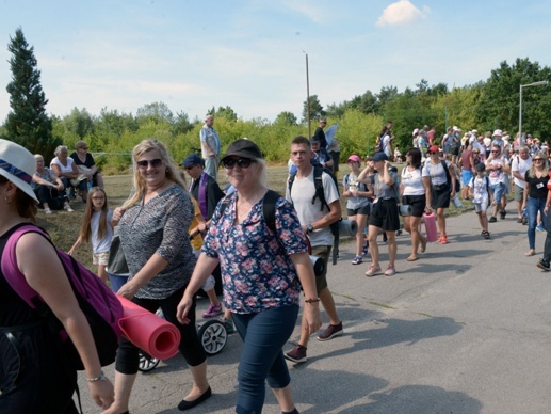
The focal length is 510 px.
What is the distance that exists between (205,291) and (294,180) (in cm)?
202

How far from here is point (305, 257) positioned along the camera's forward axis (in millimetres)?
3033

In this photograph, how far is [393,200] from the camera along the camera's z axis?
25.7 ft

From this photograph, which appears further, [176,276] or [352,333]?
[352,333]

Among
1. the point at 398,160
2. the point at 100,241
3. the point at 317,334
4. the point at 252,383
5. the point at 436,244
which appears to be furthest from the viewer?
the point at 398,160

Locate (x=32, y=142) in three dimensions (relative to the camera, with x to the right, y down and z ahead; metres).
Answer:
(-10.93, -2.90, 23.42)

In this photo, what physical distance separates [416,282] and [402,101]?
5903cm

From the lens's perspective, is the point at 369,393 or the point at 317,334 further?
the point at 317,334

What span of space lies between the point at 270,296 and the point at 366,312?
3.25 meters

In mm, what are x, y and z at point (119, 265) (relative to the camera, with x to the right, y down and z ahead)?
(-1316, 493, 4355)

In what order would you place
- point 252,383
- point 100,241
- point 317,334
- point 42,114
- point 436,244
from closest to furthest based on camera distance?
point 252,383
point 317,334
point 100,241
point 436,244
point 42,114

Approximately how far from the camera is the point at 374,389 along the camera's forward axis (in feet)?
13.2

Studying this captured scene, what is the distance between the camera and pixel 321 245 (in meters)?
4.83

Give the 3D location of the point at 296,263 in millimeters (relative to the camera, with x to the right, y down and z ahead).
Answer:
(128, 335, 3036)

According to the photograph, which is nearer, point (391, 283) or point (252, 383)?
point (252, 383)

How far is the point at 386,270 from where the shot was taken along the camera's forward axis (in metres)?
7.74

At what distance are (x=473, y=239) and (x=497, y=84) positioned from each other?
56.3 m

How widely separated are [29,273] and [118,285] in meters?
2.54

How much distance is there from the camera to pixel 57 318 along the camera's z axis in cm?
217

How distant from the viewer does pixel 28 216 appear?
2284 mm

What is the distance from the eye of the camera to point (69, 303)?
2105 millimetres

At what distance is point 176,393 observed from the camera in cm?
416

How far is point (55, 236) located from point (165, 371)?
5755 mm
